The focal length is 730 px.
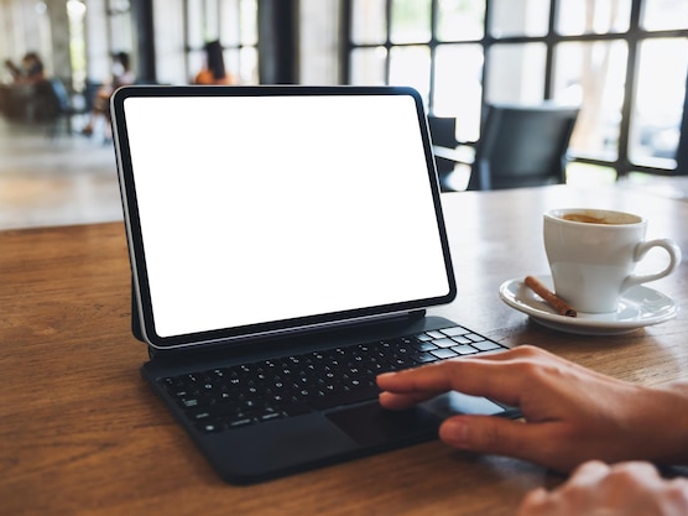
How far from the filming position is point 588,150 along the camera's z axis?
349cm

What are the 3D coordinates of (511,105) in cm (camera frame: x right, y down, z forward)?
(54, -49, 236)

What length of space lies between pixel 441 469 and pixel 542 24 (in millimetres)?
3556

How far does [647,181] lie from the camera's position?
1.65 m

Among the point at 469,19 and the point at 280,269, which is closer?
the point at 280,269

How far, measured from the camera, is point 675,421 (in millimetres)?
419

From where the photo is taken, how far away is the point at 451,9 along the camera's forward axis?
4.28m

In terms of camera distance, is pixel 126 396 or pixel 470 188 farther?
pixel 470 188

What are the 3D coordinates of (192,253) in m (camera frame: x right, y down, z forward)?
(-0.12, 0.00, 0.56)

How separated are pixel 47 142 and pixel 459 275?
795cm

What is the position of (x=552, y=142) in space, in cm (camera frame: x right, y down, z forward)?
(71, -39, 250)

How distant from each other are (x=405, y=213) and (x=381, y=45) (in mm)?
4479

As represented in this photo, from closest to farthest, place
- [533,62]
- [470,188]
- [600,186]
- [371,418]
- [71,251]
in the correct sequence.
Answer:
1. [371,418]
2. [71,251]
3. [600,186]
4. [470,188]
5. [533,62]

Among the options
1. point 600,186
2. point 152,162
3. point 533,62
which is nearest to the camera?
point 152,162

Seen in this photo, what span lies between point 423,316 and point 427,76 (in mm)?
3994

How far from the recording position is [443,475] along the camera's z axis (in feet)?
1.37

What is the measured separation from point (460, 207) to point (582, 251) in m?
0.64

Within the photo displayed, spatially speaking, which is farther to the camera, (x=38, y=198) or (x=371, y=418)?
(x=38, y=198)

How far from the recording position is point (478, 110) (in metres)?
4.17

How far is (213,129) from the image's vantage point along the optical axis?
590 millimetres

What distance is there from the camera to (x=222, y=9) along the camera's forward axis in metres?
7.08

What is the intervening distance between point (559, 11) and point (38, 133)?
748cm

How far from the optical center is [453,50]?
4276 millimetres
